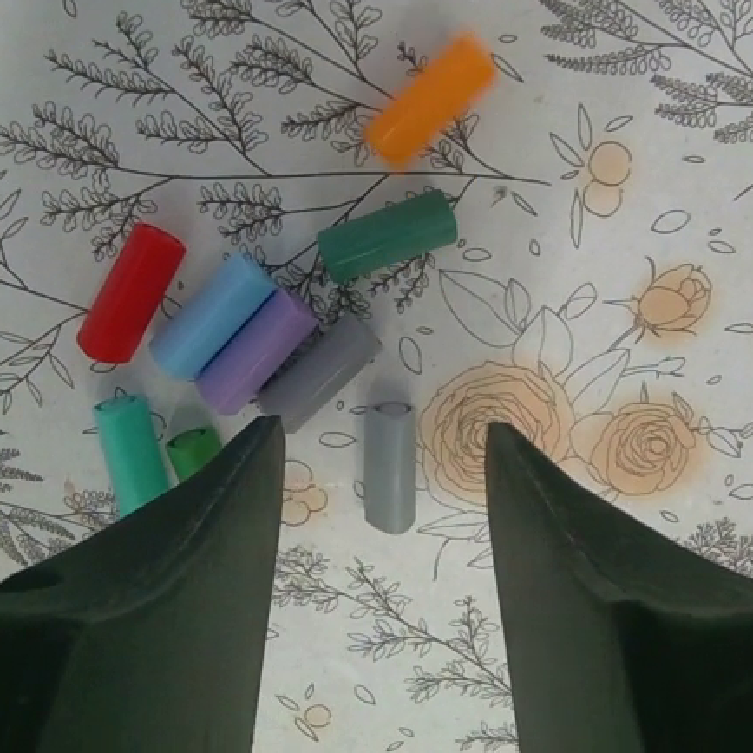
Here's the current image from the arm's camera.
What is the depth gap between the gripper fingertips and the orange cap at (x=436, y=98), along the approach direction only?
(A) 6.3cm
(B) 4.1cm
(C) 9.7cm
A
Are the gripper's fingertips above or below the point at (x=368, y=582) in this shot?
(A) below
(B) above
B
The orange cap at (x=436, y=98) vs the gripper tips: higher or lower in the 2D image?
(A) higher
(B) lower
A
